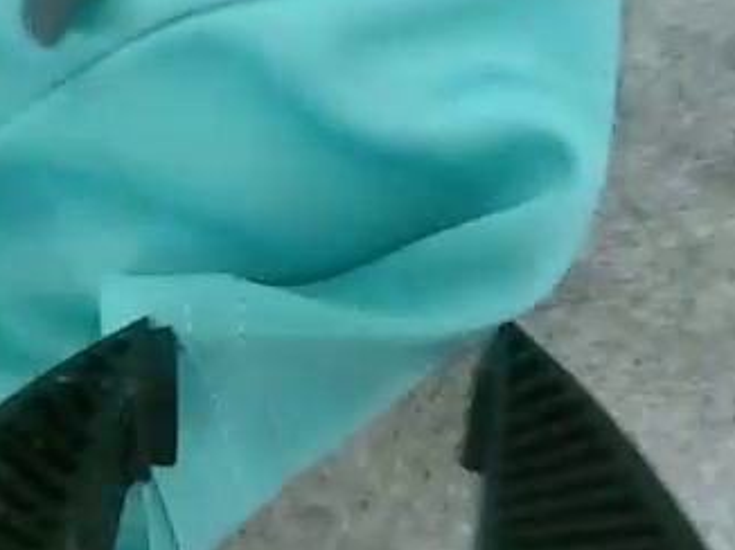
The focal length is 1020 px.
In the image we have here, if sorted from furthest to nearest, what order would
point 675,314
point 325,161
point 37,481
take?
point 675,314, point 325,161, point 37,481

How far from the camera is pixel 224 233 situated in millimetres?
124

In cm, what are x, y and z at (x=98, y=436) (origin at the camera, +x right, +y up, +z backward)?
(-2.8, -1.7, -10.7)

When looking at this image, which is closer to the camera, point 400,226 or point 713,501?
point 400,226

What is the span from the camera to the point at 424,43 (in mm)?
113

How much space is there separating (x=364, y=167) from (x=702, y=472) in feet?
0.256

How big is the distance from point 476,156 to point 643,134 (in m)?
0.025

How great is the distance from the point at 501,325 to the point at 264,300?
0.030m

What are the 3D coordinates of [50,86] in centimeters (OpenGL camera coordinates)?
(-3.6, 2.2, -11.3)

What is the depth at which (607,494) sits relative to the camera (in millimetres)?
105

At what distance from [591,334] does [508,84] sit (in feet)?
0.151

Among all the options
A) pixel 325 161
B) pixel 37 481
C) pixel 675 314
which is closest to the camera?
pixel 37 481

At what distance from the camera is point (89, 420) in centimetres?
10.9

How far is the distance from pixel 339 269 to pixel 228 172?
0.020 meters

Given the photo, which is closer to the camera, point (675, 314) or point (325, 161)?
point (325, 161)

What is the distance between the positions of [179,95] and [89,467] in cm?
4.2

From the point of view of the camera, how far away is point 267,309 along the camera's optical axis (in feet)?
0.412

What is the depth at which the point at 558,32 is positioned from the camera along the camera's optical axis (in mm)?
117

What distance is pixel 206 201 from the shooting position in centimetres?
12.1

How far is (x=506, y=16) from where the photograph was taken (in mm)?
113

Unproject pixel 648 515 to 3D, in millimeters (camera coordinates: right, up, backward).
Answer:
(26, -22, -103)

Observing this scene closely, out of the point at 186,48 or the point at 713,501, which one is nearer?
the point at 186,48

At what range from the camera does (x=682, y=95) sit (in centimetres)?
13.0
